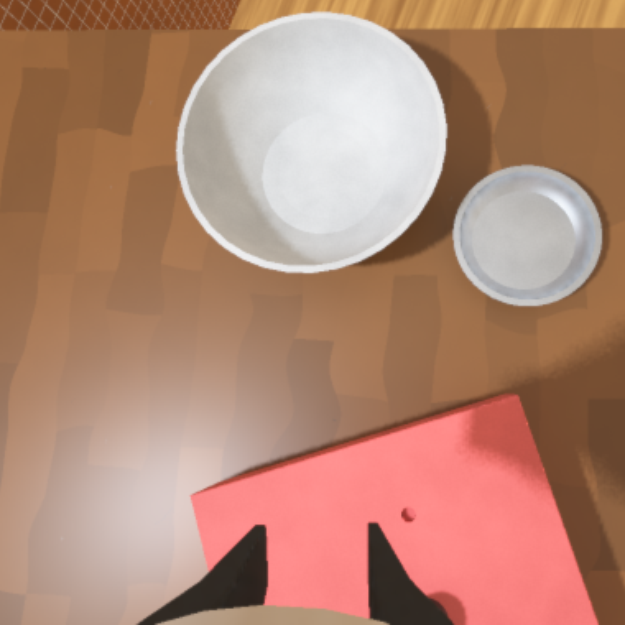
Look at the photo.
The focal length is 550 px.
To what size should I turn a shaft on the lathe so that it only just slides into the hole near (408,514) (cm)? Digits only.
0.6
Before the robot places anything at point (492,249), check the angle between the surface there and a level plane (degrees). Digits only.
0
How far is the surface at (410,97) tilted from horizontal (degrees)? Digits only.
63
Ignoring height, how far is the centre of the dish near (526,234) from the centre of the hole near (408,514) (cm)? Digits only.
13.7
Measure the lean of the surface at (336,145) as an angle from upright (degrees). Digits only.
90
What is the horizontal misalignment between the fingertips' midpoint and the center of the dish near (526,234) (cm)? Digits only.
13.5
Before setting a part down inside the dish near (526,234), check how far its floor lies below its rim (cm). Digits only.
0.9
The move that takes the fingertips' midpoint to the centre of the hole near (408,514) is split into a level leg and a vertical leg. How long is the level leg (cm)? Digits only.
2.3
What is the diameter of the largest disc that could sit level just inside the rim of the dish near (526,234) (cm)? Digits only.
6.3
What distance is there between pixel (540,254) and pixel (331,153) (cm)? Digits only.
11.8
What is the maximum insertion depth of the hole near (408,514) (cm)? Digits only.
0.4
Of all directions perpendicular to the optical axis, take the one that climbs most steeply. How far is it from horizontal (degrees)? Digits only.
14
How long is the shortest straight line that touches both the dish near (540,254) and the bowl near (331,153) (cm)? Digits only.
2.2
